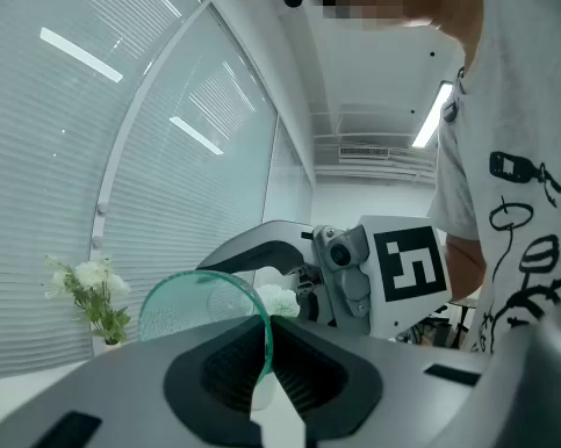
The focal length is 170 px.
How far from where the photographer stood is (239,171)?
3.446 feet

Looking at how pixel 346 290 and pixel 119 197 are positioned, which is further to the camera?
pixel 119 197

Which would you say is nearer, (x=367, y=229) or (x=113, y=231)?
(x=367, y=229)

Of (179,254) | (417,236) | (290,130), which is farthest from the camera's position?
(290,130)

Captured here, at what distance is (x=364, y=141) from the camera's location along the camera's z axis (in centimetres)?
313.6

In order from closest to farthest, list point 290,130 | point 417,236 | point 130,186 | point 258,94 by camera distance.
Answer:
point 417,236, point 130,186, point 258,94, point 290,130

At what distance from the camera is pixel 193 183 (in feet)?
2.365

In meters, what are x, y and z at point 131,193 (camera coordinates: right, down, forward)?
(-0.484, -0.111, 0.461)

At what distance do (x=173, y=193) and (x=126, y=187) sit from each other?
197 millimetres

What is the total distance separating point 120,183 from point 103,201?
3.58 inches

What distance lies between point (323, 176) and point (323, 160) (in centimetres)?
38.4

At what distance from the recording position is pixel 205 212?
80.2 centimetres

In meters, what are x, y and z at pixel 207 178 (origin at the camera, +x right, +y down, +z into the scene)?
(-0.353, -0.229, 0.801)

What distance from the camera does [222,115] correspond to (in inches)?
33.43

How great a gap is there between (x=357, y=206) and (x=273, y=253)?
3.692m

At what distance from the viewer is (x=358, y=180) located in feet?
11.842

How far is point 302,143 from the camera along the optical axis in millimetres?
2388

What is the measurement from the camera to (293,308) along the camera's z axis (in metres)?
0.321

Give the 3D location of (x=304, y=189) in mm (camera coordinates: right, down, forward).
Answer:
(395, -555, 2811)

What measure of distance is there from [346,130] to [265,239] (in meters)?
3.543

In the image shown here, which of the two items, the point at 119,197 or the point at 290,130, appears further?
the point at 290,130

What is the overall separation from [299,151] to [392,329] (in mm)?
2404

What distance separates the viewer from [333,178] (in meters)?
3.721
